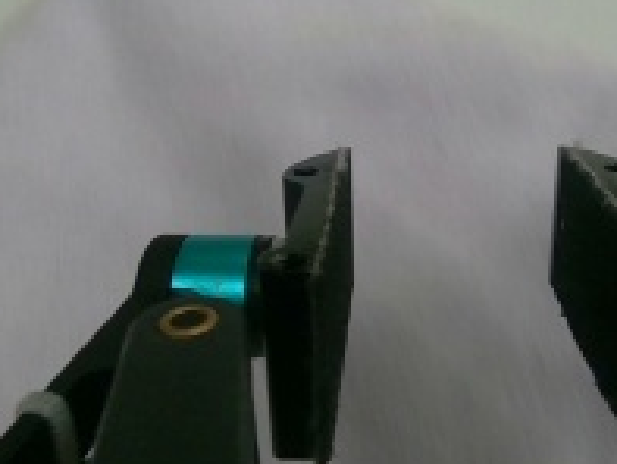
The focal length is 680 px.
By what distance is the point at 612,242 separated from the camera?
0.08m

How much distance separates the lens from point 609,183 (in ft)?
0.28

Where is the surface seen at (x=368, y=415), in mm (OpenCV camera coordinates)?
(13, 40, 151)

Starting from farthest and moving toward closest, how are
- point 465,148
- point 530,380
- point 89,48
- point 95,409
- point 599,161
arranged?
1. point 89,48
2. point 465,148
3. point 530,380
4. point 599,161
5. point 95,409

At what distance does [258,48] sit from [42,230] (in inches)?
3.10

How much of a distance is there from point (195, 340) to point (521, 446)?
10.1 centimetres

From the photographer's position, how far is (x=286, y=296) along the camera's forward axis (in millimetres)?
73

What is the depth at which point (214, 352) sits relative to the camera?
6.6cm

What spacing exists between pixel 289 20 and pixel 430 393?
0.12m

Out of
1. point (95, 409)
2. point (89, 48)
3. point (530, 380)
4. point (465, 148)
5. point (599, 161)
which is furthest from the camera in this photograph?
point (89, 48)

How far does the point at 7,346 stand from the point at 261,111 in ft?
0.28

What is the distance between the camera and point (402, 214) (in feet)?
0.57

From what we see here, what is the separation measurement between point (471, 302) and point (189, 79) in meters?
0.10

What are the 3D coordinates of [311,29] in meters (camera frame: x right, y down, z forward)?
(0.001, -0.062, 0.206)

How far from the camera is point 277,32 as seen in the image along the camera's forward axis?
20.6 centimetres

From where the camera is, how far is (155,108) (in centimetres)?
19.7

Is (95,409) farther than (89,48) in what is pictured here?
No

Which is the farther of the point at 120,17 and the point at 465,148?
the point at 120,17

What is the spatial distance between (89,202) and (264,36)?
0.07 metres

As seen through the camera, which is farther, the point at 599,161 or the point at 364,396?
the point at 364,396

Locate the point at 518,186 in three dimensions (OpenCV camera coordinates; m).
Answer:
(0.055, -0.012, 0.174)

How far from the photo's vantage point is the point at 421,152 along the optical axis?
18.2 cm

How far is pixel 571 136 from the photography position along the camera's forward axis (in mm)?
180
